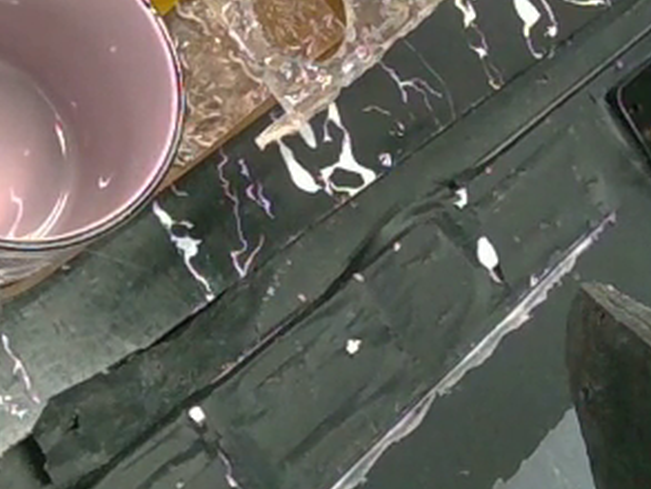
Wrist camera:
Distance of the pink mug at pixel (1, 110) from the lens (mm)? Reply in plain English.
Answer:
Seen from the camera, the pink mug at pixel (1, 110) lies at a depth of 312 mm.
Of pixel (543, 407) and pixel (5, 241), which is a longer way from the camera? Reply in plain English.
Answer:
Of the two, pixel (543, 407) and pixel (5, 241), the farther is pixel (543, 407).
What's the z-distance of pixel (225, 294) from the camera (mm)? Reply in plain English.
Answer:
The distance between the lens and pixel (225, 294) is 388 mm.
